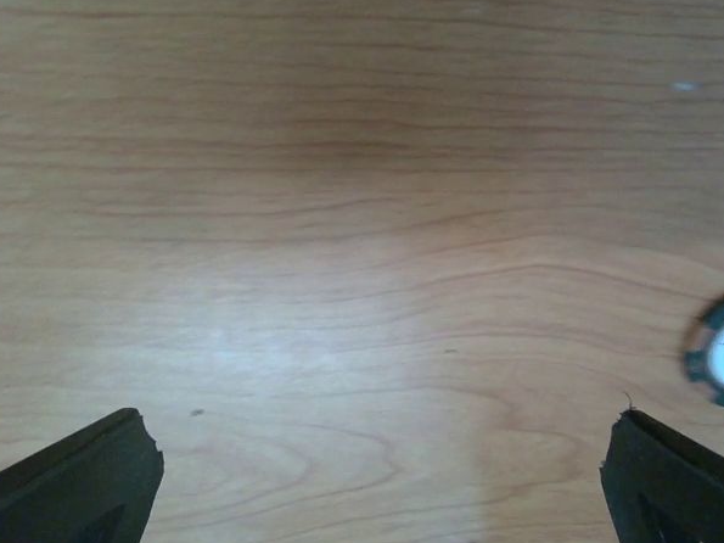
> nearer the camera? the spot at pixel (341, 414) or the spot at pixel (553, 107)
the spot at pixel (553, 107)
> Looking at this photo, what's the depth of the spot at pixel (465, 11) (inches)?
4.5 inches
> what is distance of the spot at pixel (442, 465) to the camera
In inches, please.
6.3 inches
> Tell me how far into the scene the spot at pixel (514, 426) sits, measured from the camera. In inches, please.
6.0 inches
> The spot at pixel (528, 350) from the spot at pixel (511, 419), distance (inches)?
1.0 inches
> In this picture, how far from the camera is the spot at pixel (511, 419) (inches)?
6.0 inches
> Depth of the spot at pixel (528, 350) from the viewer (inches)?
5.7 inches
